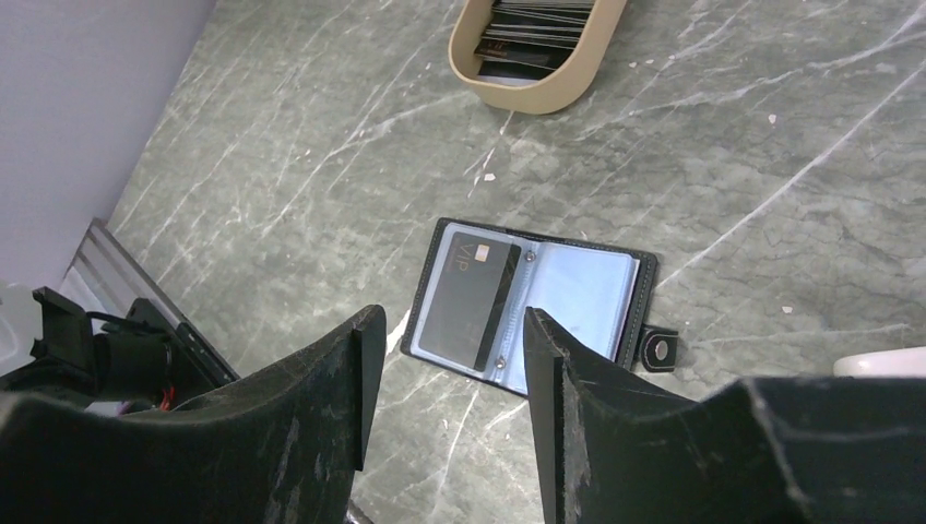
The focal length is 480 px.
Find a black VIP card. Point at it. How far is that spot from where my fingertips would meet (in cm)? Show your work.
Where the fingertips would meet: pixel (453, 319), depth ≈ 14.9 cm
Black VIP card: pixel (481, 264), depth ≈ 32.2 cm
Forward = object depth - fingertip depth = 32.2 - 14.9 = 17.3 cm
Right of the fingertips ≈ 1.2 cm
Down from the fingertips ≈ -1.5 cm
Distance = √(forward² + right² + down²) = √(17.3² + 1.2² + (-1.5)²) = 17.4 cm
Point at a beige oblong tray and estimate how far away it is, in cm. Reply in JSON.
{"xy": [538, 98], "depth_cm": 31.4}
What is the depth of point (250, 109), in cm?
52.0
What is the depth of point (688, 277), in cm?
26.8
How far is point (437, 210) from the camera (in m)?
0.366
